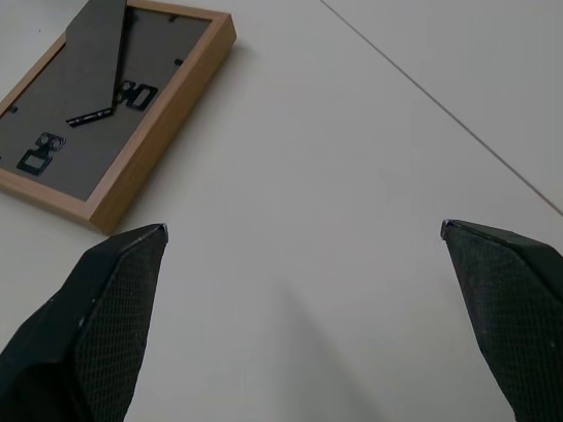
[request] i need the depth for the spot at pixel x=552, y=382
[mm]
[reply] 66
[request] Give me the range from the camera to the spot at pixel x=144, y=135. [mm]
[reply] 218
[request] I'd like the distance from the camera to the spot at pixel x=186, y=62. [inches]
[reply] 9.4
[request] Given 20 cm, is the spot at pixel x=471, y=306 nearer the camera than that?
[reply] yes
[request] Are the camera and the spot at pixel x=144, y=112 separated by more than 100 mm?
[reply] yes
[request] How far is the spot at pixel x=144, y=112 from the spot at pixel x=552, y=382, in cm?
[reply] 21.8
